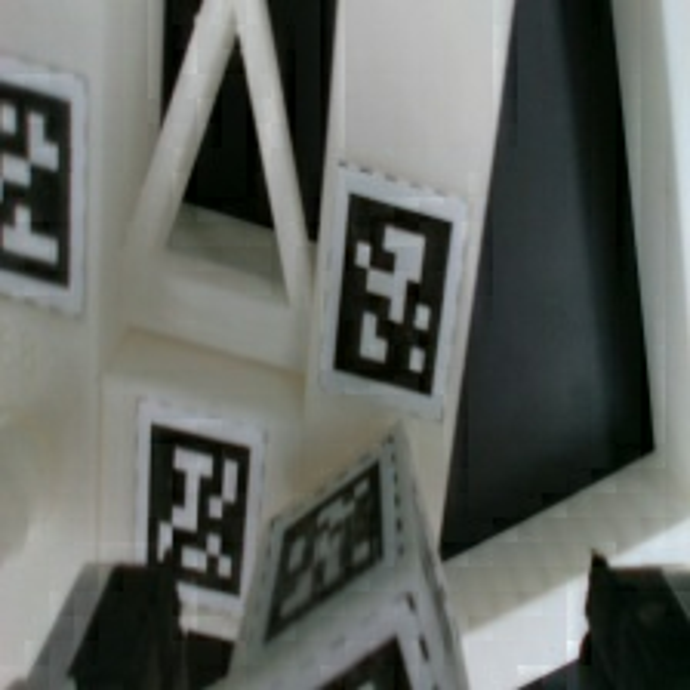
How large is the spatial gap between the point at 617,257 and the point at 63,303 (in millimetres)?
191

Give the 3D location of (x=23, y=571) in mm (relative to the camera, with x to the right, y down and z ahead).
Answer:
(-67, 27, 99)

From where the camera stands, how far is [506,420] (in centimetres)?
20.6

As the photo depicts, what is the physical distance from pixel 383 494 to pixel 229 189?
0.13 metres

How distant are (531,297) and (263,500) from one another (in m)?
0.14

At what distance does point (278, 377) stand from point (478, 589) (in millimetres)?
134

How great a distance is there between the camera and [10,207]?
0.289 ft

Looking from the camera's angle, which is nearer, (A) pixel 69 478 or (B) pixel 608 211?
(A) pixel 69 478

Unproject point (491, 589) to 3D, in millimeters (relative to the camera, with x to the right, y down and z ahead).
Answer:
(58, 57, 200)

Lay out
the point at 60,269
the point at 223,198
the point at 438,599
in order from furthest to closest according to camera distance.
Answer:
the point at 223,198
the point at 60,269
the point at 438,599

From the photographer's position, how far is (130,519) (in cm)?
9.9

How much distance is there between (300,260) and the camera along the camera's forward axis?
9.9 centimetres

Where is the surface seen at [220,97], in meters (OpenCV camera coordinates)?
(-0.048, -0.051, 0.182)

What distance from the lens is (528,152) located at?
187 millimetres

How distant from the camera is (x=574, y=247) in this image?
0.19 m

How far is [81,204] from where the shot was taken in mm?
89

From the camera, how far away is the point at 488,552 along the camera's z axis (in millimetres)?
212

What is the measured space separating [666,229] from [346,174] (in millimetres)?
138

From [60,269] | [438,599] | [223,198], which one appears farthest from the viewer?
[223,198]

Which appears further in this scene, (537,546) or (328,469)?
(537,546)

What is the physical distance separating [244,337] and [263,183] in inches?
3.61

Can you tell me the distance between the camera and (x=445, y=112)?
8.7 centimetres

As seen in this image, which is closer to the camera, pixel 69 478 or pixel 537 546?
pixel 69 478
